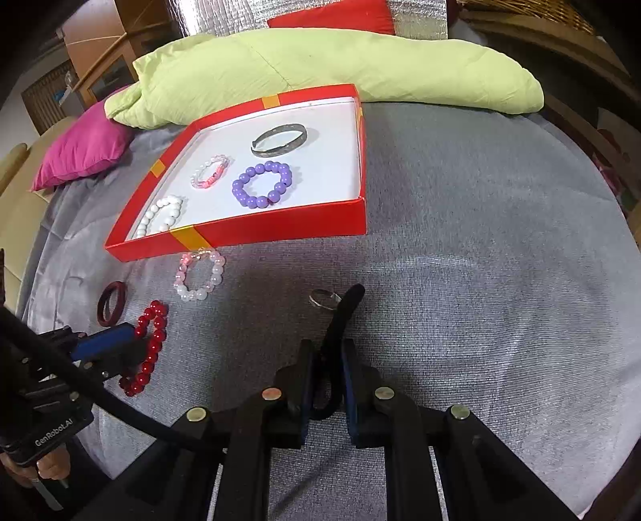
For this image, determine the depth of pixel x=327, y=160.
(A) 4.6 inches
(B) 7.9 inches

(B) 7.9 inches

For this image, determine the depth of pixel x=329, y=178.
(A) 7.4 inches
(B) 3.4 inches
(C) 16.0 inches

(A) 7.4 inches

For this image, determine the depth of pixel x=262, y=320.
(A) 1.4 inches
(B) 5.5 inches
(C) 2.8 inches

(B) 5.5 inches

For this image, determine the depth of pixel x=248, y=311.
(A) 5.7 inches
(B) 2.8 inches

(A) 5.7 inches

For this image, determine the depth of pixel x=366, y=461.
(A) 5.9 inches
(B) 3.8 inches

(B) 3.8 inches

